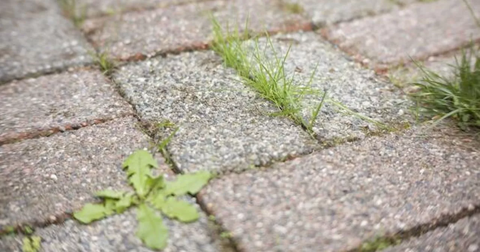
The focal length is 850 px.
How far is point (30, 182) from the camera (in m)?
0.603
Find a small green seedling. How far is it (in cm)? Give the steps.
Pixel: (148, 200)
Edge pixels: (73, 214), (212, 176)
Apparent size = sqrt((212 - 73)^2 + (214 - 176)^2) = 144 px
Actual size: about 9.8 cm
Depth = focal length * actual size / apparent size = 850 * 9.8 / 144 = 57.8 cm
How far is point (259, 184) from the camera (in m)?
0.595
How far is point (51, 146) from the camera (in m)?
0.637
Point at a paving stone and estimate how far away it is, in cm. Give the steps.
Pixel: (210, 113)
Edge pixels: (121, 68), (304, 153)
Apparent size = sqrt((304 - 121)^2 + (153 - 68)^2) = 202 px
Actual size: about 15.7 cm
Depth = focal length * actual size / apparent size = 850 * 15.7 / 202 = 66.1 cm
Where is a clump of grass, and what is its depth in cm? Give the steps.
Pixel: (264, 73)
Edge pixels: (212, 20), (315, 119)
Apparent size = sqrt((315 - 212)^2 + (119 - 20)^2) = 143 px
Actual size: about 11.7 cm
Depth = focal length * actual size / apparent size = 850 * 11.7 / 143 = 69.5 cm
